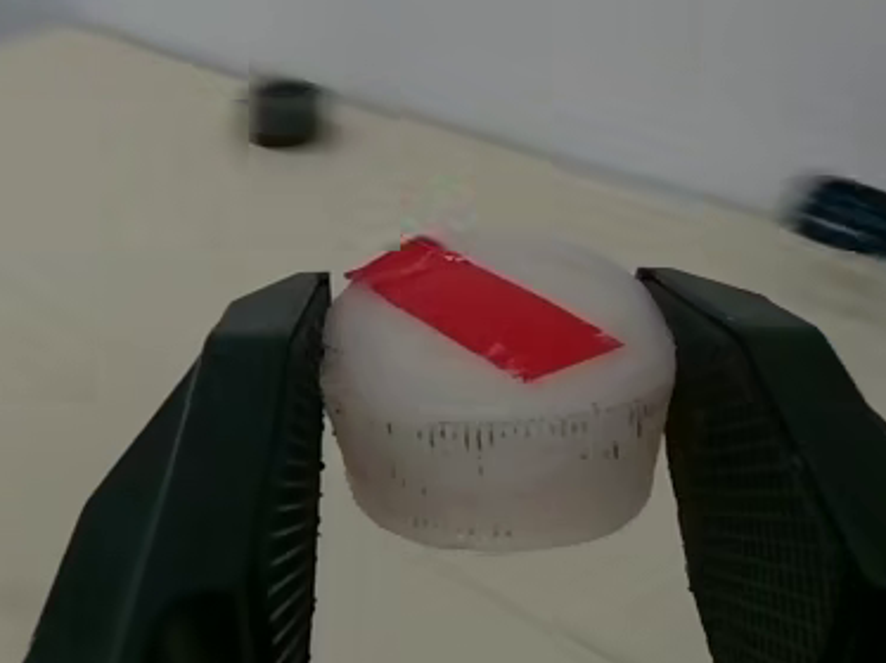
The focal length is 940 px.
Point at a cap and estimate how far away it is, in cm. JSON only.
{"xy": [496, 387], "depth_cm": 8.2}
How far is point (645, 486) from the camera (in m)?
0.088
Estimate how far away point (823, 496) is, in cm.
6.3
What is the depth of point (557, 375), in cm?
8.2
